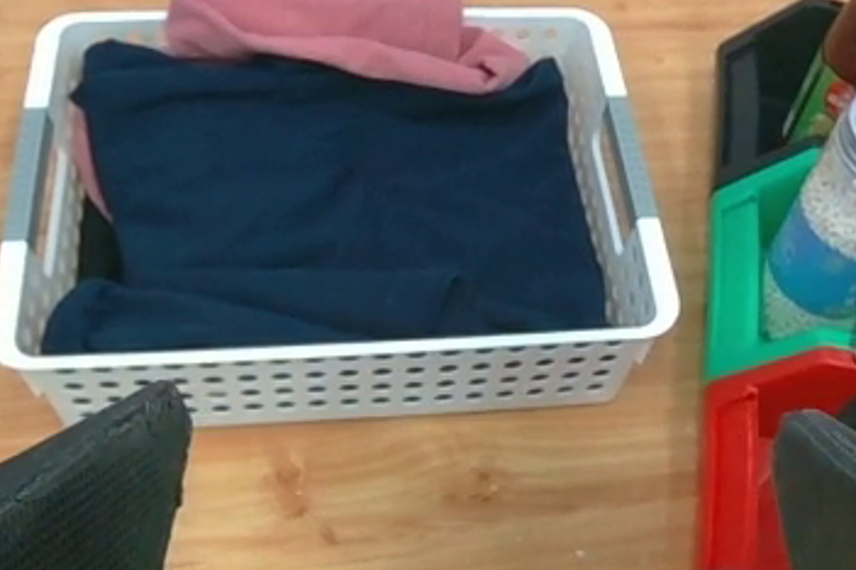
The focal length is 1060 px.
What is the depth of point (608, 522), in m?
0.502
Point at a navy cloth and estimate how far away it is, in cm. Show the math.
Pixel: (347, 210)
Opposite edges: (106, 197), (579, 197)
Size in pixels = 579 - 106 = 473 px
True size ≈ 23.7 cm
Depth = focal length · true size / size in pixels = 1060 · 23.7 / 473 = 53.1 cm
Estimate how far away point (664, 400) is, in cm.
54.2
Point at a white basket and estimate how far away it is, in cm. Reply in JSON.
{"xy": [325, 381], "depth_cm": 47.5}
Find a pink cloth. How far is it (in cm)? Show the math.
Pixel: (391, 35)
Opposite edges: (170, 6), (521, 50)
Size in pixels = √((521 - 170)² + (50 - 6)²) = 354 px
True size ≈ 18.3 cm
Depth = focal length · true size / size in pixels = 1060 · 18.3 / 354 = 54.8 cm
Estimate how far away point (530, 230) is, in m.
0.530
